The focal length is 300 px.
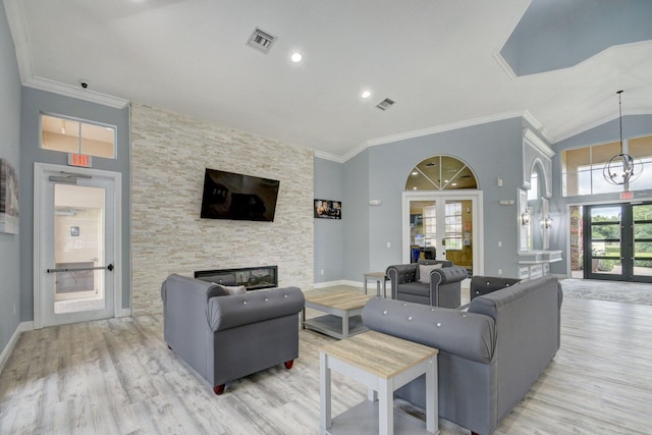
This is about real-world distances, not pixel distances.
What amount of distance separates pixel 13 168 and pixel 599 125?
12.4 meters

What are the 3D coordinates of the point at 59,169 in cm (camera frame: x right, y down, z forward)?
(-384, -69, 433)

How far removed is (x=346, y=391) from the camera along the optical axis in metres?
2.49

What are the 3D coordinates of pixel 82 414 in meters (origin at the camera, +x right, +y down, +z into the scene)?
(-1.78, 1.44, 2.19)

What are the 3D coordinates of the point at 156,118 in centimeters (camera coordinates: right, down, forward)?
(-287, -167, 507)

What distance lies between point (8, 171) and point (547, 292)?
17.4 ft

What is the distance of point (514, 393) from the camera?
208 cm

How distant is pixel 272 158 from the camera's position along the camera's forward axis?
21.9ft

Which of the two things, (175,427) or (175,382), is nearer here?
(175,427)

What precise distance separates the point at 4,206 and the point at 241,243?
11.8 feet

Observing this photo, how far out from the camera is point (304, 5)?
3.56 metres

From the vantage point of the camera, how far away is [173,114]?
17.3ft

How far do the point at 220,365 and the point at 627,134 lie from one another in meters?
11.0

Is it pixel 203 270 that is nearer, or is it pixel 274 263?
pixel 203 270

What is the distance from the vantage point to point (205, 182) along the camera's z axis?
5422mm

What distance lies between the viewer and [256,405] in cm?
229

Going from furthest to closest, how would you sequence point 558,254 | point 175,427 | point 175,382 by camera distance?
1. point 558,254
2. point 175,382
3. point 175,427

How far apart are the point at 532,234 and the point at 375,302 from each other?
7288 millimetres

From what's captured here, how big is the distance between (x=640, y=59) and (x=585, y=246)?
525cm

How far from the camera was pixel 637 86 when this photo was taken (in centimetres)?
646

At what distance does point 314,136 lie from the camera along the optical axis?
6844mm

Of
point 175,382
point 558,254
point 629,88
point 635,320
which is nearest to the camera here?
point 175,382

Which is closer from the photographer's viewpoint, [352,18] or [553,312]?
[553,312]
